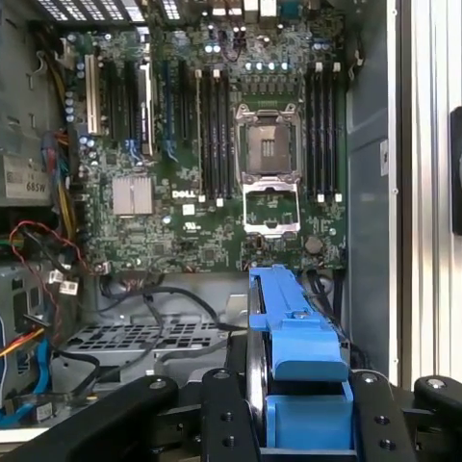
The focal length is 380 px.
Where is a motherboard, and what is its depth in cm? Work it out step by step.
Pixel: (207, 120)
Edge pixels: (70, 136), (345, 136)
Span in pixels = 345 - 70 = 275 px
Actual span ≈ 31.8 cm
Distance = focal length * actual span / span in pixels = 380 * 31.8 / 275 = 43.9 cm
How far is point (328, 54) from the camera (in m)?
0.44
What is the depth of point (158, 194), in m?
0.45
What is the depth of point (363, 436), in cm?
8.4
